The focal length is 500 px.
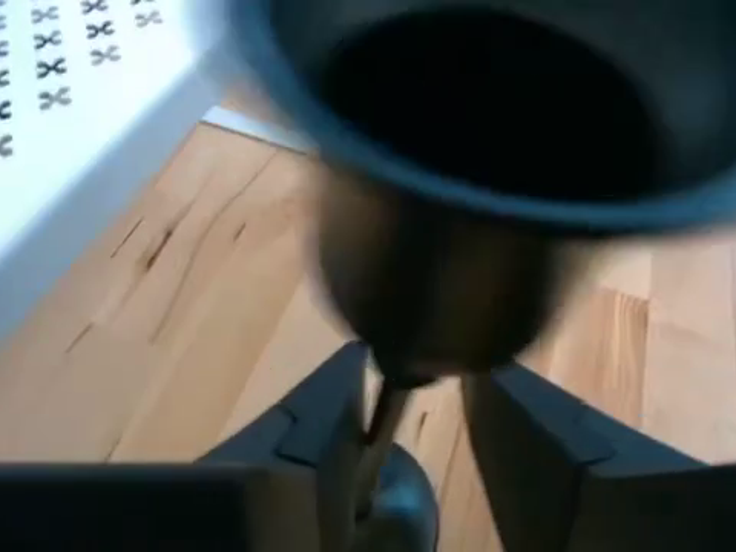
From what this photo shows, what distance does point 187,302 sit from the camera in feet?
0.85

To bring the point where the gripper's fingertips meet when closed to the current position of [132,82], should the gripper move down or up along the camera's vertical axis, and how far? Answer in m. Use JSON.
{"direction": "up", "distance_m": 0.063}

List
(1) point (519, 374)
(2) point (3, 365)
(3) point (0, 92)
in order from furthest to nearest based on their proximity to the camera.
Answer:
1. (2) point (3, 365)
2. (3) point (0, 92)
3. (1) point (519, 374)

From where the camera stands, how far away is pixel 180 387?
0.769 ft

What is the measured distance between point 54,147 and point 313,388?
2.80 inches

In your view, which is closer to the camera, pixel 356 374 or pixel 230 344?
pixel 356 374

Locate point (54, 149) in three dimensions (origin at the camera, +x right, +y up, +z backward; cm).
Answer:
(-6.2, 2.5, -9.8)

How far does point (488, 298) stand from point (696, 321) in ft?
0.84

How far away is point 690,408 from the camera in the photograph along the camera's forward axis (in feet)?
0.77

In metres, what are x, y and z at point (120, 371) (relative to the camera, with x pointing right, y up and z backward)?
(-0.119, -0.046, -0.237)

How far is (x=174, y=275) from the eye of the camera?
0.27m

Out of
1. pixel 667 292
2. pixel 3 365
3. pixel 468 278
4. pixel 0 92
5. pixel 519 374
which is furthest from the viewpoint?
pixel 667 292

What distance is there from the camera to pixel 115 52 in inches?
4.55

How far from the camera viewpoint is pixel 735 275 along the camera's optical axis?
27.8 cm

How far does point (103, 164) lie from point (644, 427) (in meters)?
0.24

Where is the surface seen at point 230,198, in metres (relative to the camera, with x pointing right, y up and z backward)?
(-0.083, 0.047, -0.300)

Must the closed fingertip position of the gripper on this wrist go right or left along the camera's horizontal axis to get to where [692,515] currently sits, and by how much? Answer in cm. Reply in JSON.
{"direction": "right", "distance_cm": 1.6}

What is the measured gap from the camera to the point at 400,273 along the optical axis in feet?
0.20

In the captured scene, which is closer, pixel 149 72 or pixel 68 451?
pixel 149 72

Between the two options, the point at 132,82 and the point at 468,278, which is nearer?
the point at 468,278

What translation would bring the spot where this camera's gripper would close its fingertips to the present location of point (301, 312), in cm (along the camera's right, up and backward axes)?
(-4.5, 0.1, -14.9)

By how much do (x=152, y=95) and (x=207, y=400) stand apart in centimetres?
16.0

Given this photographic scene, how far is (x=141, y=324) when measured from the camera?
252mm

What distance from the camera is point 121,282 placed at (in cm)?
26.5

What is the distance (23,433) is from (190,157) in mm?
181

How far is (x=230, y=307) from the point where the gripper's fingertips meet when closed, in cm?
17.0

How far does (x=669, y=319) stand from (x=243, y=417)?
0.22m
